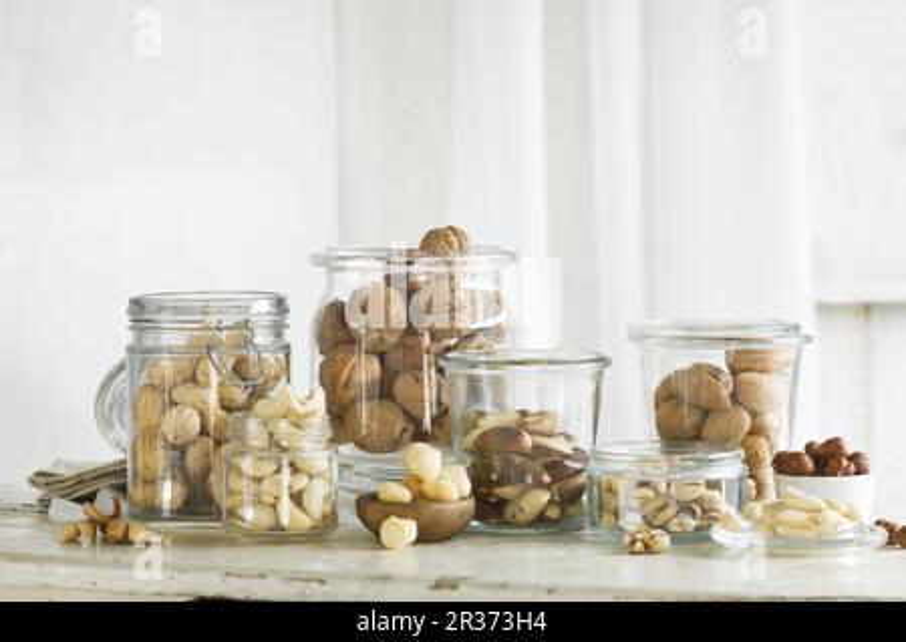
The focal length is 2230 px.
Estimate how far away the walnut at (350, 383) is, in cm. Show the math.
Edge pixels: (341, 344), (341, 413)
Physical size ≈ 3.9 cm
Size in pixels = 413 - 344 = 69 px
Depth = focal length · physical size / size in pixels = 2230 · 3.9 / 69 = 126.0 cm
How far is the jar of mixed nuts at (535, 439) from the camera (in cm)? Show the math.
Edge pixels: (527, 348), (528, 529)
Physical size ≈ 9.9 cm
Size in pixels = √((528 - 527)² + (529 - 348)²) = 181 px
Depth = focal length · physical size / size in pixels = 2230 · 9.9 / 181 = 122.0 cm
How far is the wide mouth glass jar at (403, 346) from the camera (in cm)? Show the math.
Edge pixels: (392, 247), (392, 479)
Physical size ≈ 13.3 cm
Size in pixels = 479 - 247 = 232 px
Depth = focal length · physical size / size in pixels = 2230 · 13.3 / 232 = 127.8 cm
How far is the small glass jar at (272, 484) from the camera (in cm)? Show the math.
Edge pixels: (272, 422), (272, 537)
Physical size ≈ 6.2 cm
Size in pixels = 537 - 422 = 115 px
Depth = focal length · physical size / size in pixels = 2230 · 6.2 / 115 = 120.2 cm
